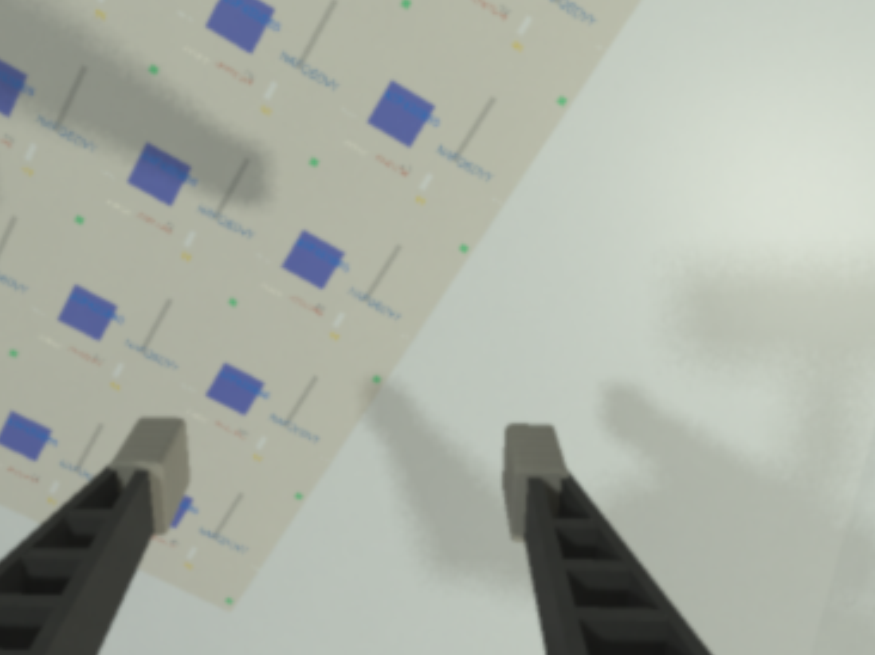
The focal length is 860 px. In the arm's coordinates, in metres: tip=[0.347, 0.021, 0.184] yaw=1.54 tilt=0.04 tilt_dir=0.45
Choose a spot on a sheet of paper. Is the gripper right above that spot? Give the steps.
Sheet of paper: pixel (166, 63)
Spot straight below the gripper: (364, 272)
Offset right in the image ≈ -0.055 m
Offset up in the image ≈ 0.062 m
Image right, in the arm's axes = (cos(yaw), sin(yaw)) = (cos(1.54), sin(1.54)) = (0.031, 1.000)
Image up, in the arm's axes = (-sin(yaw), cos(yaw)) = (-1.000, 0.031)
Move = offset right × image right + offset up × image up = -0.055 × (0.031, 1.000) + 0.062 × (-1.000, 0.031) = (-0.064, -0.053) m
Target = tip + move = (0.347, 0.021) + (-0.064, -0.053) = (0.283, -0.032) m
Length of the move = √((-0.064)² + (-0.053)²) = 0.083 m
Lined up (within 0.02 m)? 0.083 ≥ 0.02, so no
